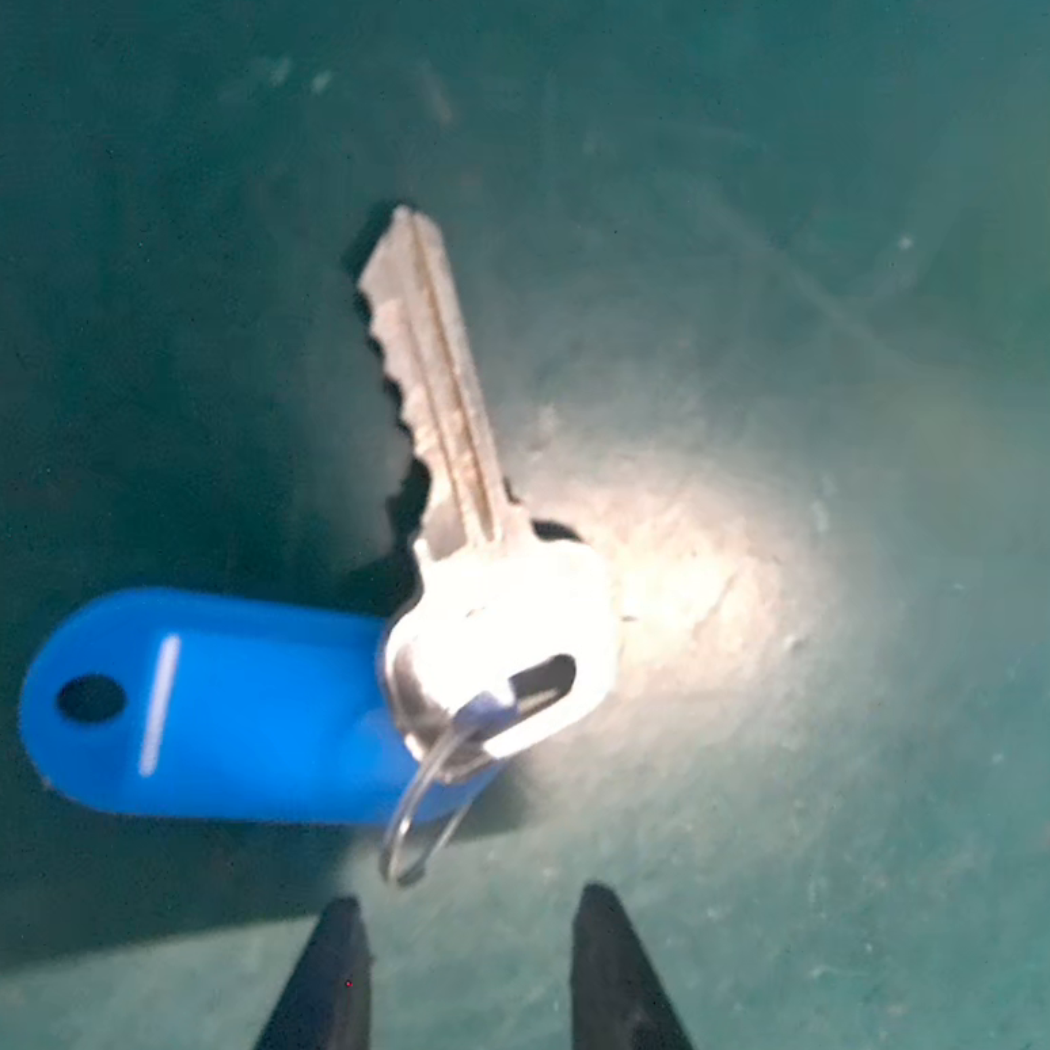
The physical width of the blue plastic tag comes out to 21mm.
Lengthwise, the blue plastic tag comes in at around 33mm.
